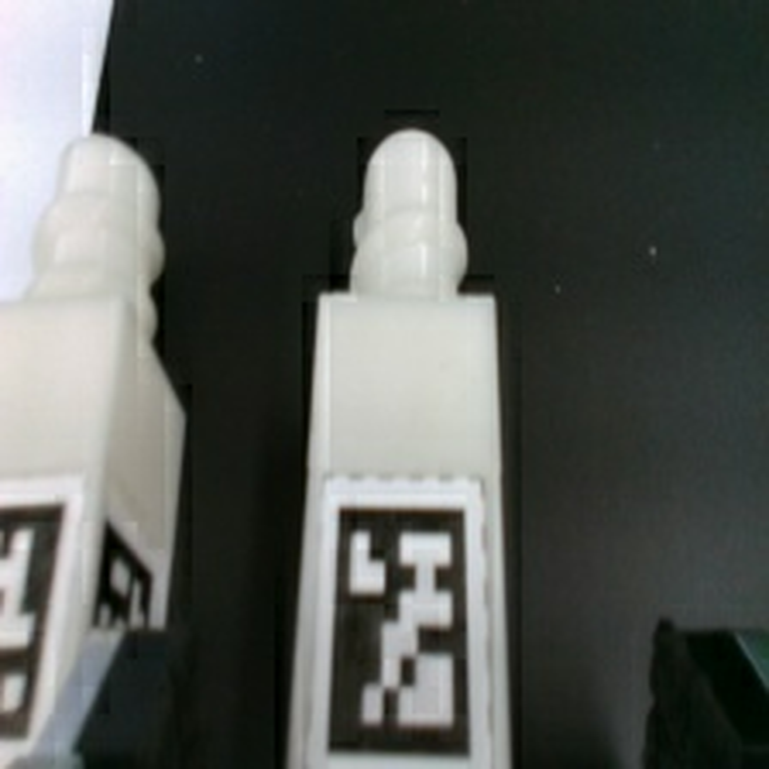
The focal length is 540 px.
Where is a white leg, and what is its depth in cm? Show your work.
Position in the image: (413, 448)
Edges: (310, 449), (499, 449)
Apparent span = 499 − 310 = 189 px
Actual span ≈ 3.0 cm
Depth = focal length × actual span / apparent span = 540 × 3.0 / 189 = 8.6 cm
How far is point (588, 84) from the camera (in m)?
0.144
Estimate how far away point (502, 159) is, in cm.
13.9
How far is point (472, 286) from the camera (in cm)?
12.9
